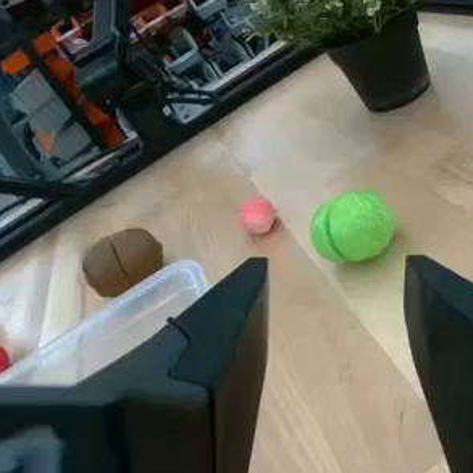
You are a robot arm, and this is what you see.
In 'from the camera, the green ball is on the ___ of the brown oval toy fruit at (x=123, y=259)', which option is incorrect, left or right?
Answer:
left
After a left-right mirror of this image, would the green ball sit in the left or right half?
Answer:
left
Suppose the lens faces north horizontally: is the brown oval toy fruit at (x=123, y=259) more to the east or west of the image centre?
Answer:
west
